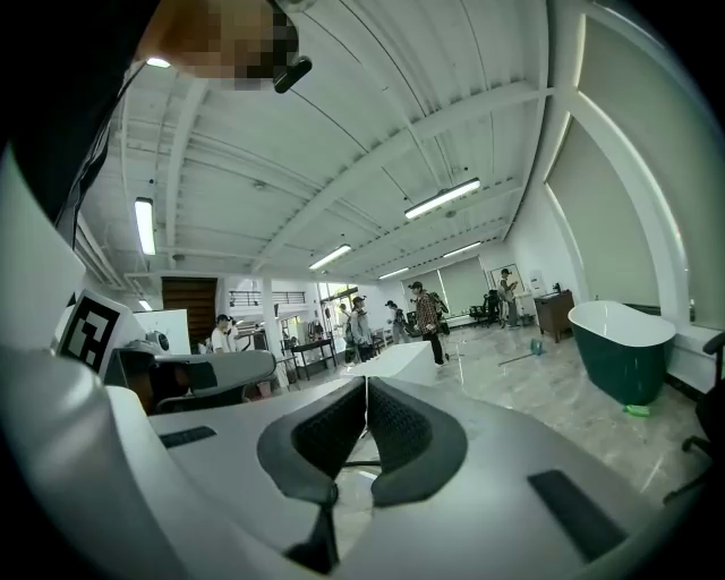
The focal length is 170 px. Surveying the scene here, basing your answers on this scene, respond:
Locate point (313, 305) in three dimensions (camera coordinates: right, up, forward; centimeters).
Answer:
(-174.1, -36.9, 536.9)

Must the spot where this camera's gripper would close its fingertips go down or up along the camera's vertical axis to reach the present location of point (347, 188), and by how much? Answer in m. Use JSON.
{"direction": "up", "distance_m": 1.327}

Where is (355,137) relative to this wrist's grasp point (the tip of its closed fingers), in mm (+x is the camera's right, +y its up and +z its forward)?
(-120, 1685, 1315)

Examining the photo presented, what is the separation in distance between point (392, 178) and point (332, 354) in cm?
429.9

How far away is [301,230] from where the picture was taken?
2.863 metres

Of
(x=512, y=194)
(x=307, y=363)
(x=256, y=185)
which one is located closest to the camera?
(x=256, y=185)

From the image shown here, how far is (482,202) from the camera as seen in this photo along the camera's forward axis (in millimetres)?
2571

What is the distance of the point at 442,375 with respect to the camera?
249.2 centimetres

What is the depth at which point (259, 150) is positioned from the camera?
126.2cm

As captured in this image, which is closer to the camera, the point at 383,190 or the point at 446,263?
the point at 383,190

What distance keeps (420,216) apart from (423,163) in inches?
54.51

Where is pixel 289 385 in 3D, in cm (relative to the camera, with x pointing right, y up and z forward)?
(-180.3, -212.9, 350.0)

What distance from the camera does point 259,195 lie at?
184.2 centimetres

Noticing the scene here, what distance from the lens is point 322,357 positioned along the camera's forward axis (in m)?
4.564

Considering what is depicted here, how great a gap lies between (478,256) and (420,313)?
3.105 metres

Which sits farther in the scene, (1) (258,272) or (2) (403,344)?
(1) (258,272)

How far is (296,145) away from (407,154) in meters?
1.274

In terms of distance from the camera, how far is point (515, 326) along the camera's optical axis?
3799 mm

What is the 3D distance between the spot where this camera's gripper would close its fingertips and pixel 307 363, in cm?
473.0

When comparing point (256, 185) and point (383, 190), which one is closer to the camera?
point (256, 185)

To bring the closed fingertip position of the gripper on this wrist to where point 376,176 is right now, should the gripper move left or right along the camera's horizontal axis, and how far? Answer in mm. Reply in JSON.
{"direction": "right", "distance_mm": 131}

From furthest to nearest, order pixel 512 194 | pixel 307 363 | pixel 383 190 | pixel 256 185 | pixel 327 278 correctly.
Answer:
pixel 327 278
pixel 307 363
pixel 512 194
pixel 383 190
pixel 256 185

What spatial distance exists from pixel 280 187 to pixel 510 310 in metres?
5.753

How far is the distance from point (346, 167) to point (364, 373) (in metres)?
2.469

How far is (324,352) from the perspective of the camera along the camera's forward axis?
4688 millimetres

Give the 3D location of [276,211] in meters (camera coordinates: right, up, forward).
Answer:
(-1.336, 1.224, 2.224)

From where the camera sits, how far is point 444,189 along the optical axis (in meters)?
2.103
